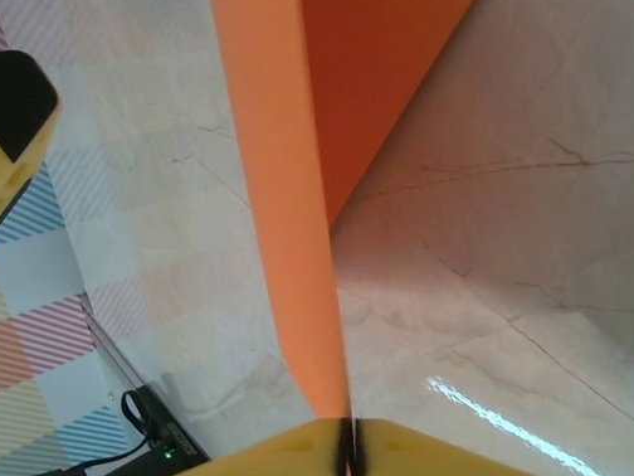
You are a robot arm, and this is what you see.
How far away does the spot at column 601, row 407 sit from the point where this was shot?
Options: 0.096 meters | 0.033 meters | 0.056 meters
0.096 meters

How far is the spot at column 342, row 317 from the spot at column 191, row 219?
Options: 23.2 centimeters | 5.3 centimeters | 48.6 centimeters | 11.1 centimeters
11.1 centimeters

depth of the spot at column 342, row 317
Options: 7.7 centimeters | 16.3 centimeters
16.3 centimeters

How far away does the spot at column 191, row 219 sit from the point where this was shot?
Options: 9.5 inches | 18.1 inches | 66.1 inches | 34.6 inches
9.5 inches

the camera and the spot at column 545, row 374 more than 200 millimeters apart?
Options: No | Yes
No

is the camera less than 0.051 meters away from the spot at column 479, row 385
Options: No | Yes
No

